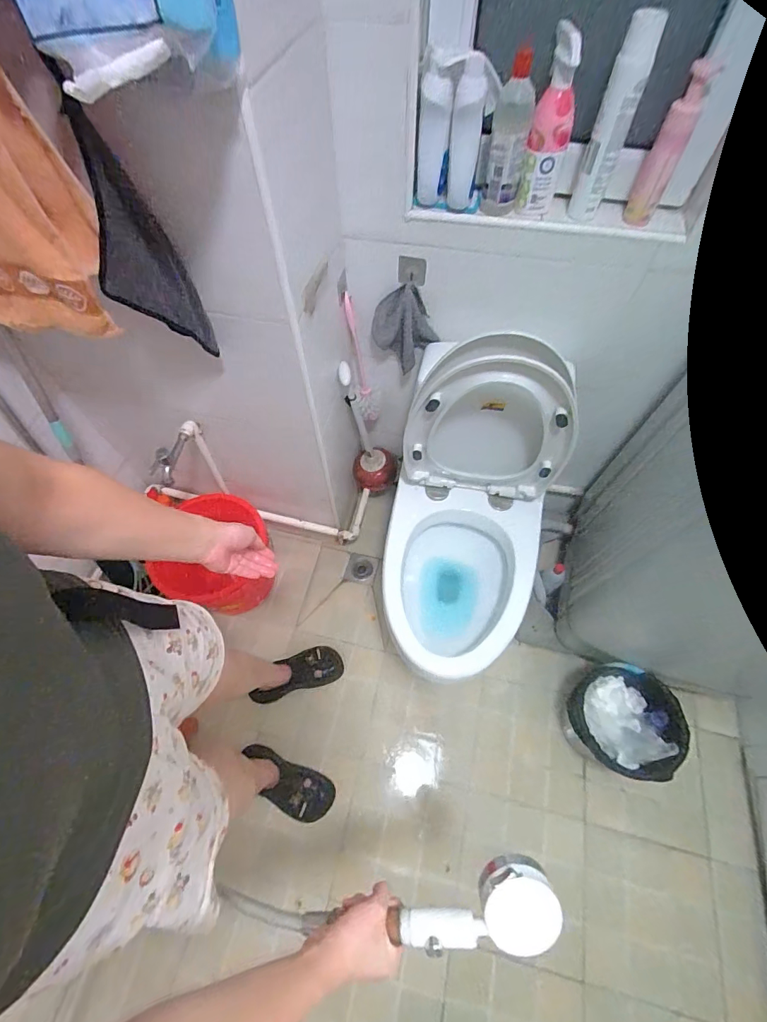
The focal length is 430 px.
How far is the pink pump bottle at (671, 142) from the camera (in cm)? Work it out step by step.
Opposite edges: (710, 58), (629, 225)
True span ≈ 31.3 cm
Span in the image = sqrt((710 - 629)^2 + (225 - 58)^2) = 186 px
Depth = focal length * true span / span in the image = 430 * 31.3 / 186 = 72.4 cm
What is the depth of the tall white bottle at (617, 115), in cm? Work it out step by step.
Opposite edges: (653, 8), (579, 223)
True span ≈ 37.8 cm
Span in the image = sqrt((653 - 579)^2 + (223 - 8)^2) = 227 px
Depth = focal length * true span / span in the image = 430 * 37.8 / 227 = 71.6 cm
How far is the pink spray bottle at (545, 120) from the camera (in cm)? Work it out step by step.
Opposite edges: (577, 27), (528, 218)
True span ≈ 33.7 cm
Span in the image = sqrt((577 - 528)^2 + (218 - 27)^2) = 197 px
Depth = focal length * true span / span in the image = 430 * 33.7 / 197 = 73.6 cm
